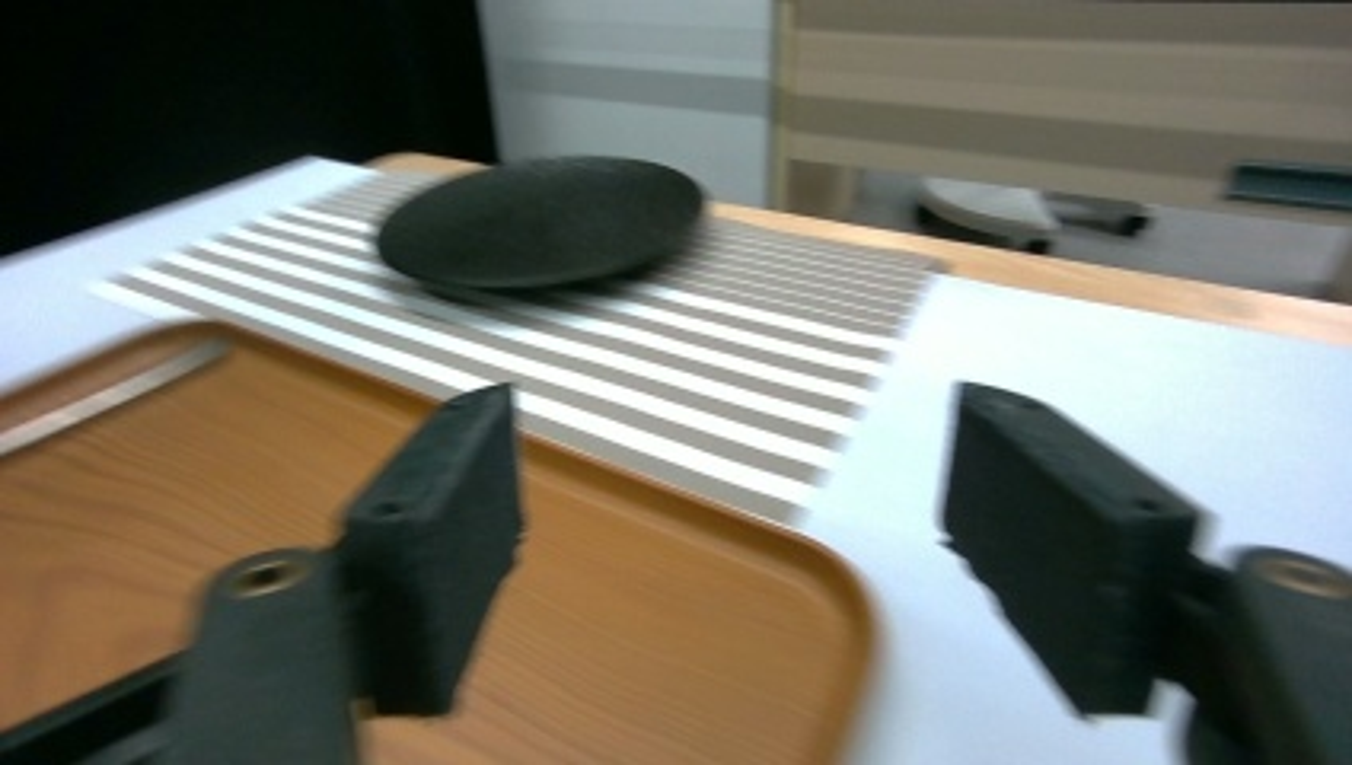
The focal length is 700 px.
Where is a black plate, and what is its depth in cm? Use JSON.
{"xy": [556, 221], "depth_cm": 45.4}
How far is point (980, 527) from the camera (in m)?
0.092
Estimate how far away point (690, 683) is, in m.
0.192
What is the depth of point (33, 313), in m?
0.398
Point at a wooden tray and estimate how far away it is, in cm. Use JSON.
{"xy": [677, 639], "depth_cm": 20.4}
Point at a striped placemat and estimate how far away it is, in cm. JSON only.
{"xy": [693, 371], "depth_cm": 32.2}
